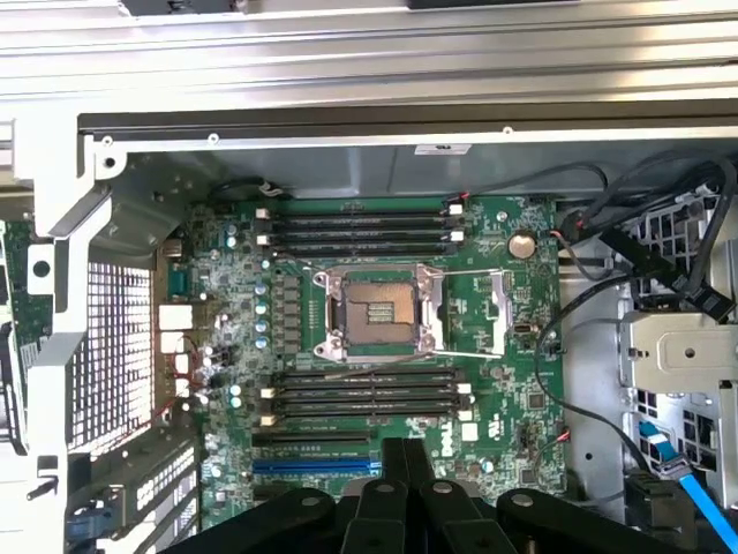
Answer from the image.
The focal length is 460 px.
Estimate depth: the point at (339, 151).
26cm
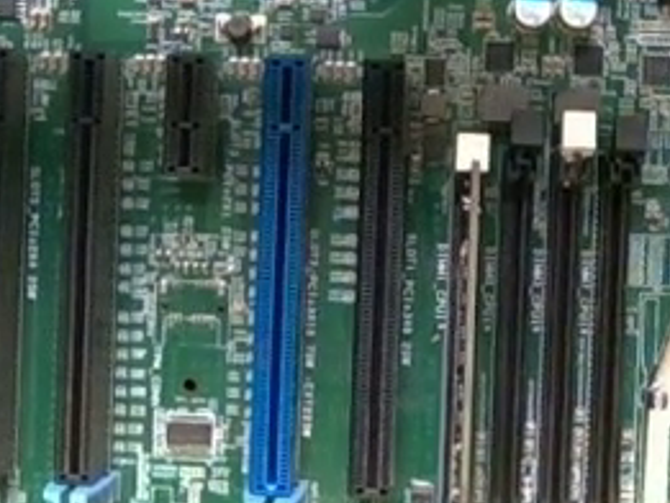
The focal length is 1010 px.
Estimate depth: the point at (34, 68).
22cm
